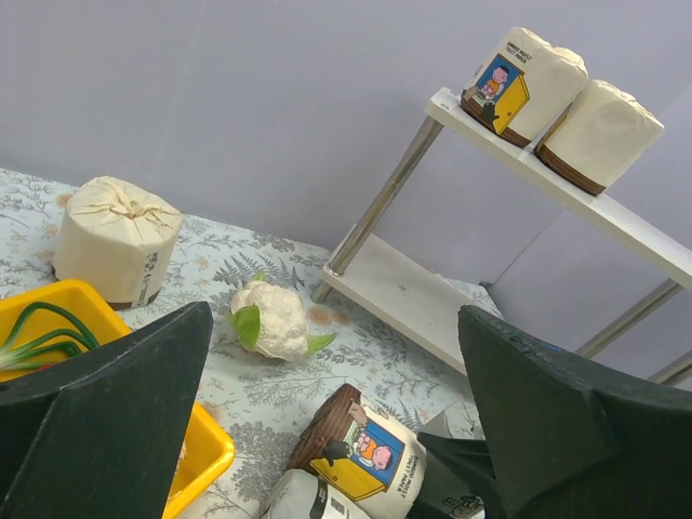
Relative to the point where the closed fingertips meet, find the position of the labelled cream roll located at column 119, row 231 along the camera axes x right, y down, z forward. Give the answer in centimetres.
(-22.4, -5.1, 28.6)
